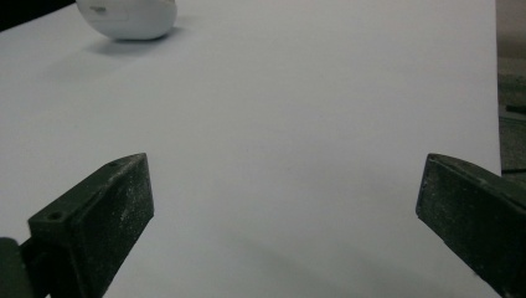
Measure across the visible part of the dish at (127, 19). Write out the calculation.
Real size ≈ 11.7 cm
Edge pixels: (86, 19), (175, 19)
Size in the image = 175 − 86 = 89 px
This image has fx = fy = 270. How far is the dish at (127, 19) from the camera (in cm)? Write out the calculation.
Distance = focal length × real size ÷ size in the image = 270 × 11.7 ÷ 89 = 35.5 cm
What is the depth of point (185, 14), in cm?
47.3
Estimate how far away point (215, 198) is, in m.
0.154
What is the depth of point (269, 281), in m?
0.115
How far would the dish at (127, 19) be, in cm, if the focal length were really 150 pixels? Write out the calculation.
Distance = focal length × real size ÷ size in the image = 150 × 11.7 ÷ 89 = 19.7 cm
